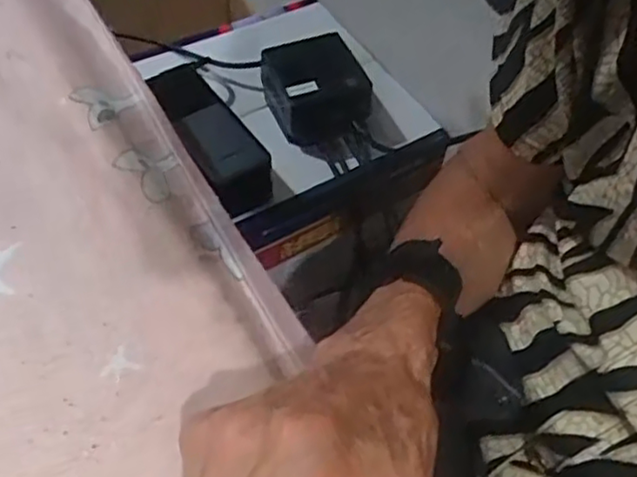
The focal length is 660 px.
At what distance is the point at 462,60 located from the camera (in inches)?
58.26

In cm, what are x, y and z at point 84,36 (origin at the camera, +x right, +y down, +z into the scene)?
(-14.5, -12.5, 40.8)

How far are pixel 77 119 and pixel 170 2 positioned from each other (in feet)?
2.34

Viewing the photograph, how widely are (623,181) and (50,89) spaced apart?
0.980 feet

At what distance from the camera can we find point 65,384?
27.4cm

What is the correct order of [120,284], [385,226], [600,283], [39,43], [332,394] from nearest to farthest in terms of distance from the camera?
[332,394] → [120,284] → [600,283] → [39,43] → [385,226]

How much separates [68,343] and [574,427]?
10.02 inches

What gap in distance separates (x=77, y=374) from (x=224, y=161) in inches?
9.74

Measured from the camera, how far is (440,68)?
145.3cm

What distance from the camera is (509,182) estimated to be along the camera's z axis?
399 mm

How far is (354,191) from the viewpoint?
568 millimetres

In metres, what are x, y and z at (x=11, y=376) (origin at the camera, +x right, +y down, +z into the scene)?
(-0.128, 0.058, 0.275)

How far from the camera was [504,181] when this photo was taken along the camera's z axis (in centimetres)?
40.0

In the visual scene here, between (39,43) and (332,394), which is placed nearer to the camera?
(332,394)

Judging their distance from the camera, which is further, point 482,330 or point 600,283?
point 482,330

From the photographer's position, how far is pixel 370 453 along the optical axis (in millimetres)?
209

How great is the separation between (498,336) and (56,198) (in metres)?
0.26

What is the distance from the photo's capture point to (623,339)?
0.32 metres

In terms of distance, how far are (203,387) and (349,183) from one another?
0.31 meters

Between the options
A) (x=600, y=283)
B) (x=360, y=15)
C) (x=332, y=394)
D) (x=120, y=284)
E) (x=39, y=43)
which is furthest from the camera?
(x=360, y=15)

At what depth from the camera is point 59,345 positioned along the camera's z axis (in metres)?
0.28

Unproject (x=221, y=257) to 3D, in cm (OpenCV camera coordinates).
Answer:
(-4.9, 0.9, 33.1)

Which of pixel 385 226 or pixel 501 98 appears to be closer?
pixel 501 98
